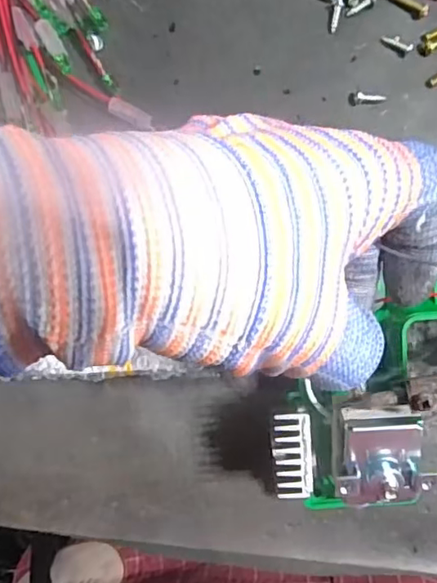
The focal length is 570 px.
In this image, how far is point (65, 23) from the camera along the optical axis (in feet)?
0.819

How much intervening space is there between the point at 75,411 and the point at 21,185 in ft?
0.550

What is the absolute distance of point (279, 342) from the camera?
0.127 meters

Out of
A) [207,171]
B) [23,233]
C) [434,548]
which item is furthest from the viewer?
[434,548]

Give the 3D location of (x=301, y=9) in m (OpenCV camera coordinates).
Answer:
(0.038, -0.128, 0.261)

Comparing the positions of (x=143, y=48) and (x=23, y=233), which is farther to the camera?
(x=143, y=48)

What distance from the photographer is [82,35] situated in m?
0.251

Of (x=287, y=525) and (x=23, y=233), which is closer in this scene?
(x=23, y=233)

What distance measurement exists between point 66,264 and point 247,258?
37 mm

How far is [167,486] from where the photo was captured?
0.810 ft

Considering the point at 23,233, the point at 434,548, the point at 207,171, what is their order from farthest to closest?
the point at 434,548, the point at 207,171, the point at 23,233

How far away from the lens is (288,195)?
12.4cm

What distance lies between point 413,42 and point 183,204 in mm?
201

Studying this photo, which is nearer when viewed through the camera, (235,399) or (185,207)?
(185,207)

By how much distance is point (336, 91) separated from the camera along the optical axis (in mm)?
258

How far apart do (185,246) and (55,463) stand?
0.174 meters

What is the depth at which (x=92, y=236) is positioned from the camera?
102 millimetres

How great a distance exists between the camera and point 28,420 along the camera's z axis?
247 mm

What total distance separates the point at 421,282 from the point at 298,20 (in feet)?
0.476

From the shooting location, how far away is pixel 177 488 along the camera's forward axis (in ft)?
0.809

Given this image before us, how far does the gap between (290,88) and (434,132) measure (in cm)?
6.8

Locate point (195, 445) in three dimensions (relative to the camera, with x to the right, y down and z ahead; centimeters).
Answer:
(-1.0, 6.8, 24.8)

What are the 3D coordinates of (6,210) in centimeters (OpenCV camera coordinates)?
(-3.5, -1.3, 9.6)
